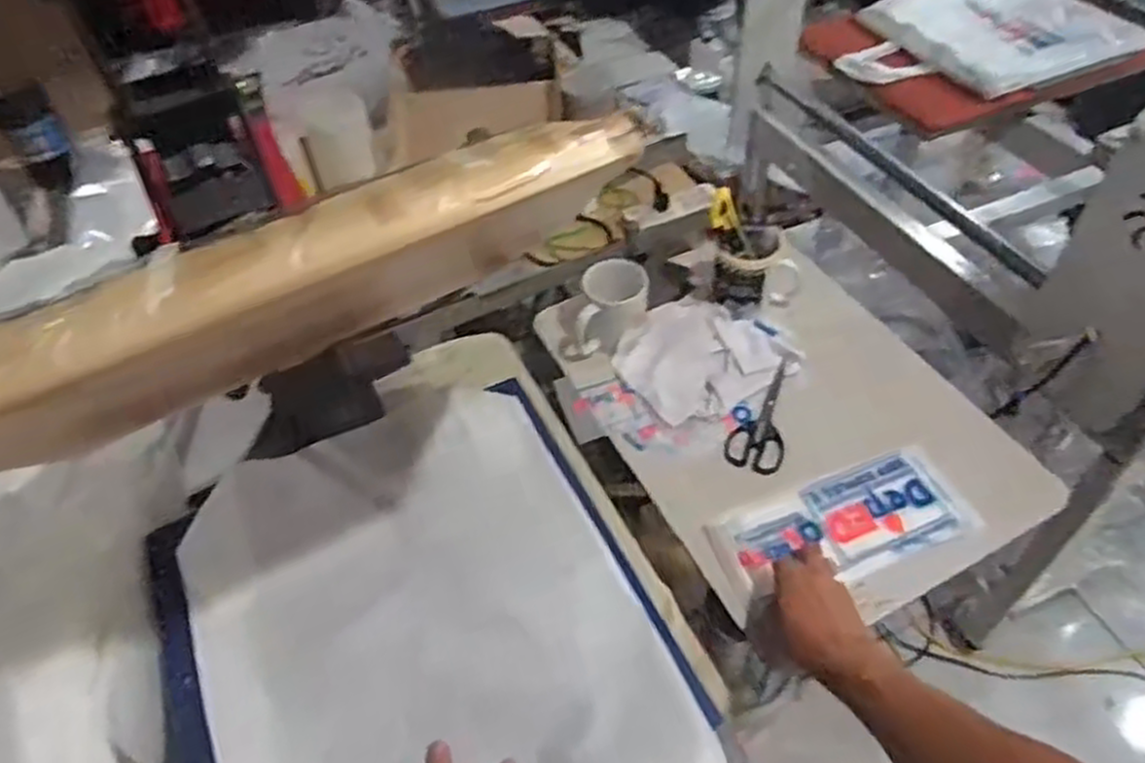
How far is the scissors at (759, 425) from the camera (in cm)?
93.5
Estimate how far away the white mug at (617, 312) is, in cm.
98.9
